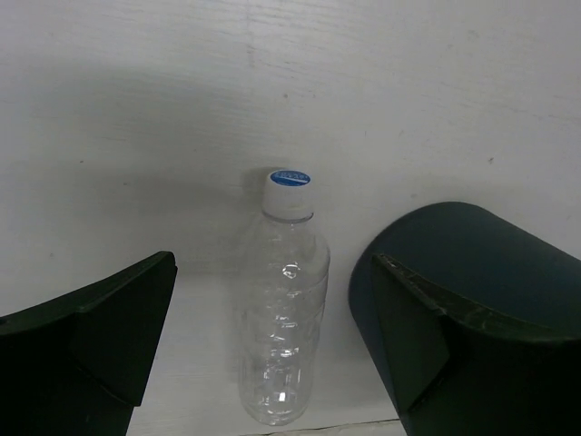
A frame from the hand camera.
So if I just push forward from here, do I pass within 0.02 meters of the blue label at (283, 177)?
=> no
